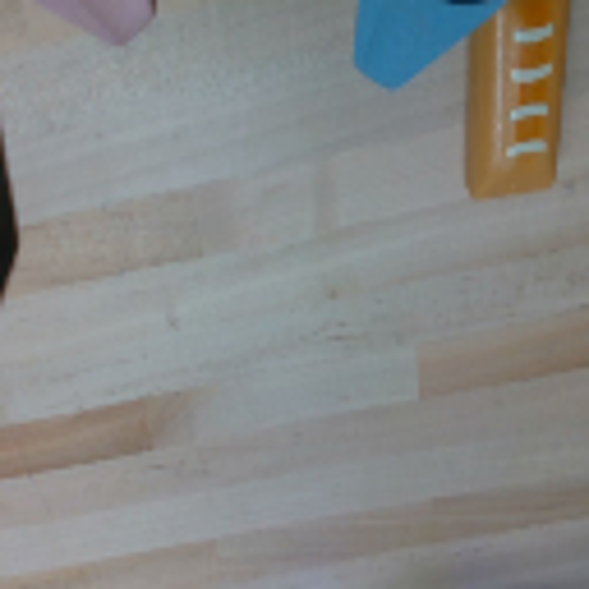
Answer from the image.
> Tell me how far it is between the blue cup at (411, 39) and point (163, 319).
22.0 centimeters
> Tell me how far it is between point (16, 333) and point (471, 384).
30.9 centimeters
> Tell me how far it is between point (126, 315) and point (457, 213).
21.6 centimeters
